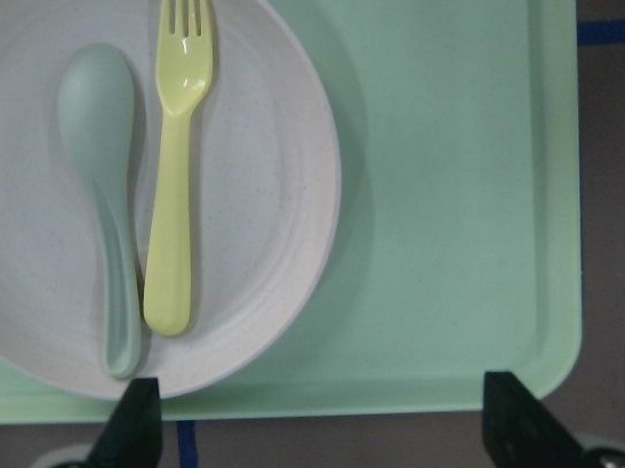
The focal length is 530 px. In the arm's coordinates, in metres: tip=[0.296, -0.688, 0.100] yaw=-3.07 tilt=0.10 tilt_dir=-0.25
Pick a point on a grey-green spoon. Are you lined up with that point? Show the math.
Grey-green spoon: pixel (97, 85)
Going straight down, the gripper lands at: (324, 304)
Gap right in the image ≈ -0.096 m
Gap up in the image ≈ 0.103 m
Image right, in the arm's axes = (cos(yaw), sin(yaw)) = (cos(-3.07), sin(-3.07)) = (-0.997, -0.072)
Image up, in the arm's axes = (-sin(yaw), cos(yaw)) = (0.072, -0.997)
Move = gap right × image right + gap up × image up = -0.096 × (-0.997, -0.072) + 0.103 × (0.072, -0.997) = (0.103, -0.096) m
Target = tip + move = (0.296, -0.688) + (0.103, -0.096) = (0.399, -0.784) m
Distance to move = √(0.103² + (-0.096)²) = 0.141 m
Lined up (within 0.02 m)? 0.141 ≥ 0.02, so no
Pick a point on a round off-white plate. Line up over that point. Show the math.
Round off-white plate: pixel (6, 240)
Going straight down, the gripper lands at: (324, 304)
Gap right in the image ≈ -0.152 m
Gap up in the image ≈ 0.034 m
Image right, in the arm's axes = (cos(yaw), sin(yaw)) = (cos(-3.07), sin(-3.07)) = (-0.997, -0.072)
Image up, in the arm's axes = (-sin(yaw), cos(yaw)) = (0.072, -0.997)
Move = gap right × image right + gap up × image up = -0.152 × (-0.997, -0.072) + 0.034 × (0.072, -0.997) = (0.154, -0.023) m
Target = tip + move = (0.296, -0.688) + (0.154, -0.023) = (0.450, -0.711) m
Distance to move = √(0.154² + (-0.023)²) = 0.156 m
Already lined up (within 0.02 m)? 0.156 ≥ 0.02, so no
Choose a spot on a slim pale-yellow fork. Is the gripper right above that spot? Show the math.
Slim pale-yellow fork: pixel (183, 67)
Going straight down, the gripper lands at: (324, 304)
Gap right in the image ≈ -0.058 m
Gap up in the image ≈ 0.109 m
Image right, in the arm's axes = (cos(yaw), sin(yaw)) = (cos(-3.07), sin(-3.07)) = (-0.997, -0.072)
Image up, in the arm's axes = (-sin(yaw), cos(yaw)) = (0.072, -0.997)
Move = gap right × image right + gap up × image up = -0.058 × (-0.997, -0.072) + 0.109 × (0.072, -0.997) = (0.066, -0.104) m
Target = tip + move = (0.296, -0.688) + (0.066, -0.104) = (0.362, -0.792) m
Distance to move = √(0.066² + (-0.104)²) = 0.123 m
Lined up (within 0.02 m)? 0.123 ≥ 0.02, so no
